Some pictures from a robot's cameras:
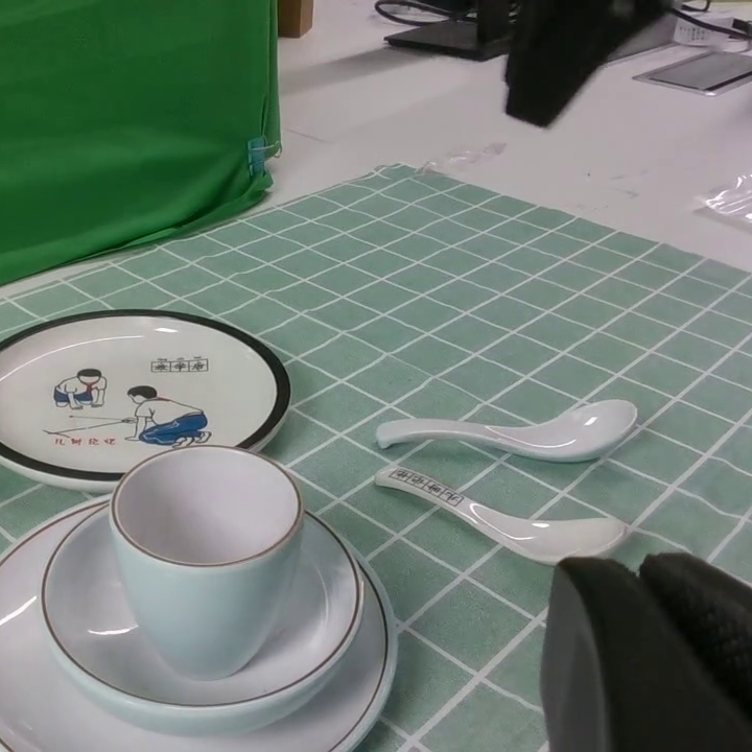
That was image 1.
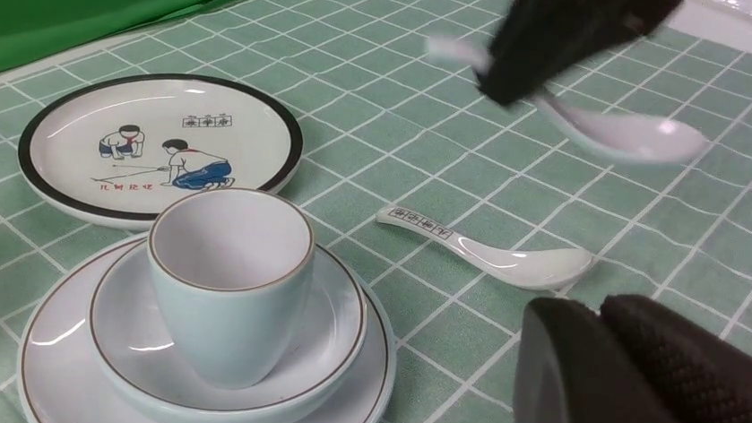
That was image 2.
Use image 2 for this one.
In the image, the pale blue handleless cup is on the left.
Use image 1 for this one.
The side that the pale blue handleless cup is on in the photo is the left.
